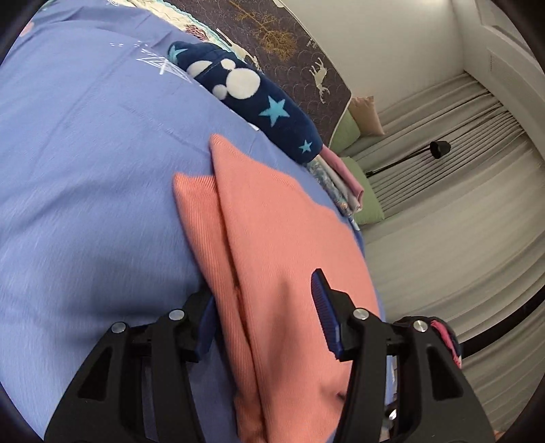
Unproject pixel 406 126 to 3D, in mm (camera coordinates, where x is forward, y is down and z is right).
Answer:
(1381, -809, 1170)

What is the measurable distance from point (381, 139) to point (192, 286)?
1.880 metres

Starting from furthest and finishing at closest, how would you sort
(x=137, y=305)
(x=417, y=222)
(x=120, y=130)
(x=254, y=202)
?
1. (x=417, y=222)
2. (x=254, y=202)
3. (x=120, y=130)
4. (x=137, y=305)

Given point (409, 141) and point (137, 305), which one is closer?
point (137, 305)

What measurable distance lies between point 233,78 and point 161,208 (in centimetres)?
30.9

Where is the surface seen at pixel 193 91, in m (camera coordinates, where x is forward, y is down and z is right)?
(0.203, -0.154, -0.090)

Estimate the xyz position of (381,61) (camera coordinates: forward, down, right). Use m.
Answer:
(1.075, -1.210, 0.847)

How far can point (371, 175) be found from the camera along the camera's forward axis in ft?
4.996

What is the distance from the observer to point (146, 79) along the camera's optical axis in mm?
149

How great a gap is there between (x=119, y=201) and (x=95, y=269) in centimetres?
3.9

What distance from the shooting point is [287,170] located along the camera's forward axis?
12.78 inches

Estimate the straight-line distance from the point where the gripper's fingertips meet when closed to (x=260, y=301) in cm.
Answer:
1.9

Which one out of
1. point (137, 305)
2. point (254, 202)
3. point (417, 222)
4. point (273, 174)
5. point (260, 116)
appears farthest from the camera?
point (417, 222)

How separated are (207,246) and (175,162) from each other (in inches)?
2.62

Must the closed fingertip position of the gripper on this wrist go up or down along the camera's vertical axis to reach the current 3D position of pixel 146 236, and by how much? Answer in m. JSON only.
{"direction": "up", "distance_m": 0.027}

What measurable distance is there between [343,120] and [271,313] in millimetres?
1541

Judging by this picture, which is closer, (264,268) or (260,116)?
(264,268)

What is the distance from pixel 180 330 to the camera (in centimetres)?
6.8

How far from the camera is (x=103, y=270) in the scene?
0.229 feet

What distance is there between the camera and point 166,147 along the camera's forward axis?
13.1 cm

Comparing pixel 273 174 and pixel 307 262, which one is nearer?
pixel 307 262

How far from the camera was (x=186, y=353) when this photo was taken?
6.2cm

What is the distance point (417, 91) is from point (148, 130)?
2216 millimetres

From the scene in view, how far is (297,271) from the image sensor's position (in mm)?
162

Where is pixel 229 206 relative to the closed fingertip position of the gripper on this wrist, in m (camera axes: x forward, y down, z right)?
(0.009, -0.045, -0.027)

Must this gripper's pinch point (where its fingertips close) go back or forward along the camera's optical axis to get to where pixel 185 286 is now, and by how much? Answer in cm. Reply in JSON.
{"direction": "back", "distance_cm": 3.2}

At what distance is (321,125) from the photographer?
118.2 cm
